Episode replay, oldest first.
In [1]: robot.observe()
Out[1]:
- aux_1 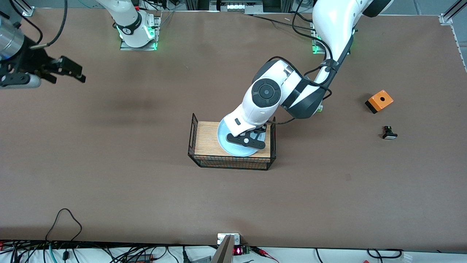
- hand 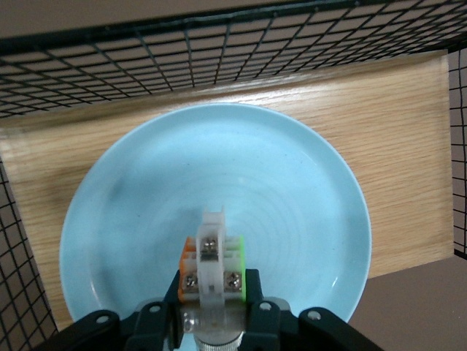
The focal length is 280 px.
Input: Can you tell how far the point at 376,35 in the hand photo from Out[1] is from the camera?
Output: Roughly 125 mm
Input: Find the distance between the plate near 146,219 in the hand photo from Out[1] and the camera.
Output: Roughly 175 mm
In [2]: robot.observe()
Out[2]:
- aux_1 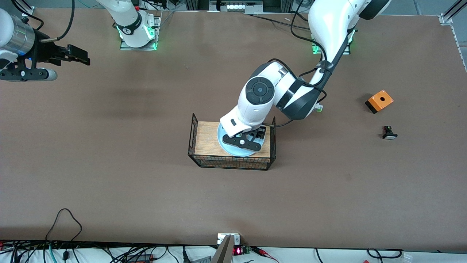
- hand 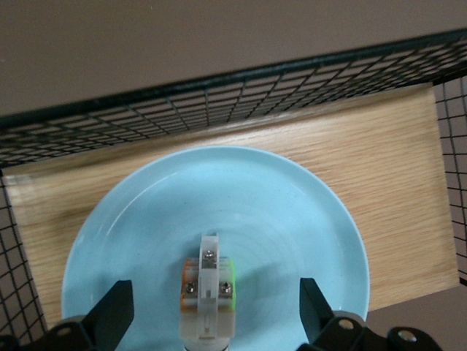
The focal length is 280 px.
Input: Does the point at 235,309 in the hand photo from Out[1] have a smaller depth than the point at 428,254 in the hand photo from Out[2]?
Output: Yes
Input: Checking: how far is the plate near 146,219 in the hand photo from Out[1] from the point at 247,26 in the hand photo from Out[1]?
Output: Roughly 126 mm
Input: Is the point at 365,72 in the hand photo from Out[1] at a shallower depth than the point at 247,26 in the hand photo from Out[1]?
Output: No
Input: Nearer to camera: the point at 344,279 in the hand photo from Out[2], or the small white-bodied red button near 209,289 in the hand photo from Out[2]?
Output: The small white-bodied red button near 209,289 in the hand photo from Out[2]
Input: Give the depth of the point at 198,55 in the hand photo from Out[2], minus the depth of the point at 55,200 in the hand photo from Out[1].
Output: 32 mm
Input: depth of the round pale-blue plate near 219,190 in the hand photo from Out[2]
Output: Roughly 178 mm
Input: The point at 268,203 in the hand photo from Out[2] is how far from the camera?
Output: Roughly 182 mm
